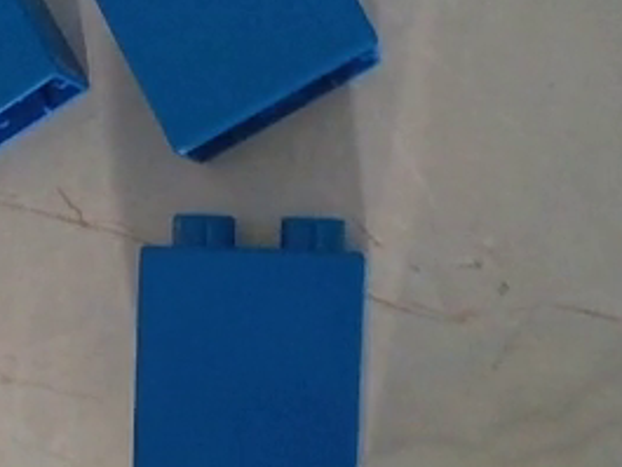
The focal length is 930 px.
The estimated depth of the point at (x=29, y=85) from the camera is 0.130 meters.
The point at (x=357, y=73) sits 0.140 meters from the camera.
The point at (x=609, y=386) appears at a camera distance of 0.138 meters.
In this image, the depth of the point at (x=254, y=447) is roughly 0.127 meters.
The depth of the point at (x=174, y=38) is 0.129 meters.
